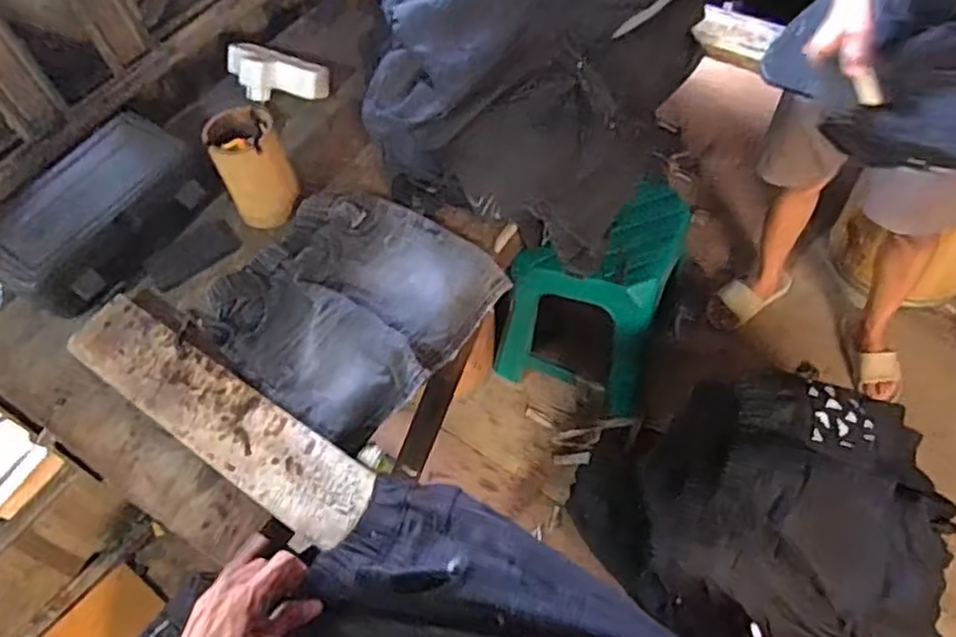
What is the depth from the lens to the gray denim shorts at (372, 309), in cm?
88.2
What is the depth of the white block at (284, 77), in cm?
109.1
